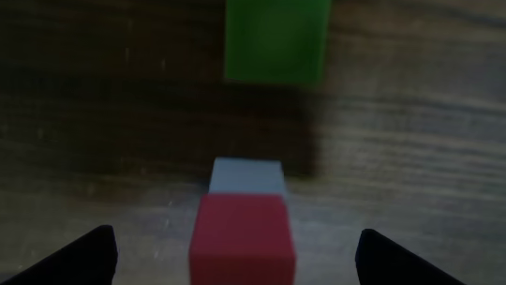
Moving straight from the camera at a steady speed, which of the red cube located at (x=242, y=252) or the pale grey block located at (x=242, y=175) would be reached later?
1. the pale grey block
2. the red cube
1.
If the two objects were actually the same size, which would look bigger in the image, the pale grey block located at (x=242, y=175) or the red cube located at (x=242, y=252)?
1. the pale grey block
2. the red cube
2.
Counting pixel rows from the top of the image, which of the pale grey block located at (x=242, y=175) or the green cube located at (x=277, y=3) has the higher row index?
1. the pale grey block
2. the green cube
1.
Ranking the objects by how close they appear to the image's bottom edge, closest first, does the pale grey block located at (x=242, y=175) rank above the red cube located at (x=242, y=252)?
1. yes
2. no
2.
